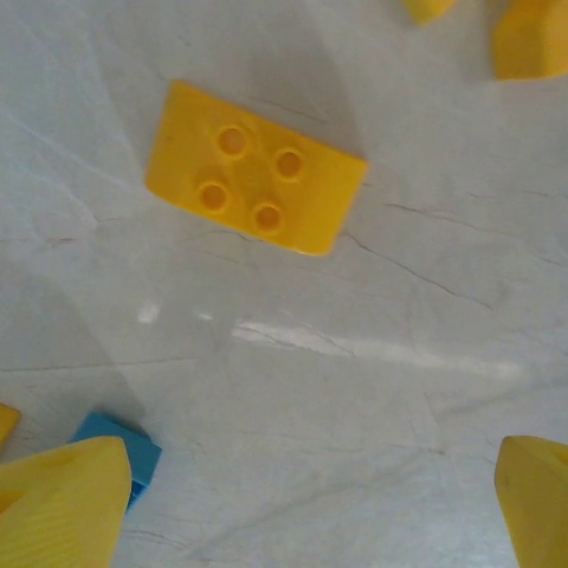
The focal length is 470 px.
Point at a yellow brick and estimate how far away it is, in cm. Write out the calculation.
Pixel: (253, 185)
Endpoints: (157, 134), (345, 216)
Size in pixels = √((345 - 157)² + (216 - 134)²) = 205 px
Real size ≈ 6.0 cm
Depth = focal length × real size / size in pixels = 470 × 6.0 / 205 = 13.8 cm
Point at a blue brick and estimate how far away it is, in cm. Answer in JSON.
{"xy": [141, 454], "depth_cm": 17.3}
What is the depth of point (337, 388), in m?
0.18
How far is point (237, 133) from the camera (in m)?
0.12
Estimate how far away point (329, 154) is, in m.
0.13
